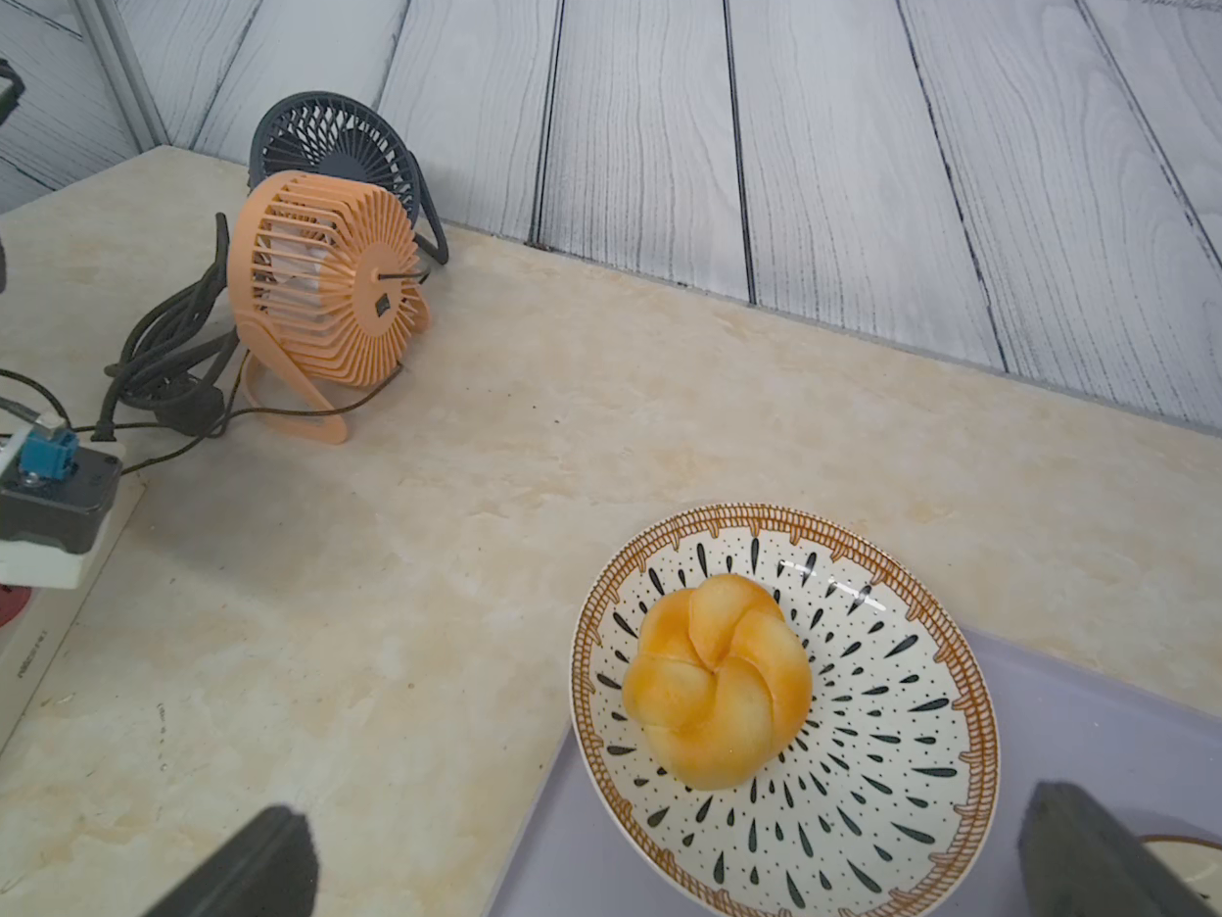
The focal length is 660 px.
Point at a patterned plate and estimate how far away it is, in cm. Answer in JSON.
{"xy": [825, 851], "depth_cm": 28.5}
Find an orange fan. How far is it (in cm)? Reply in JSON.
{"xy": [323, 251], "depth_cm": 39.6}
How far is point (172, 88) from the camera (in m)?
0.76
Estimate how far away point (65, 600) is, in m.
0.35
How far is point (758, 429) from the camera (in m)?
0.47
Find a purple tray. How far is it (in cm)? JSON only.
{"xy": [1185, 774], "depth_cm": 32.5}
